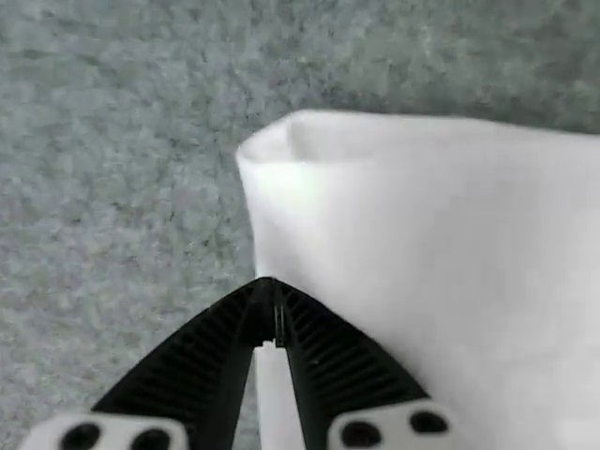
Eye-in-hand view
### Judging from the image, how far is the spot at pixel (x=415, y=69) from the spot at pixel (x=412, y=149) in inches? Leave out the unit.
0.7

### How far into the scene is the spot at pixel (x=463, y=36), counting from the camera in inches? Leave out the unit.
3.8

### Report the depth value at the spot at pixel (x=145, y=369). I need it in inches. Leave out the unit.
3.6

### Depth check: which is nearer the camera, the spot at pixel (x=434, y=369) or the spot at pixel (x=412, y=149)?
spot at pixel (x=412, y=149)

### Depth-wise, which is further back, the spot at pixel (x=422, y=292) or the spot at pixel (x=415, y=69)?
spot at pixel (x=422, y=292)

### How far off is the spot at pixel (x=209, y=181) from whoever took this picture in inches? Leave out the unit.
4.4

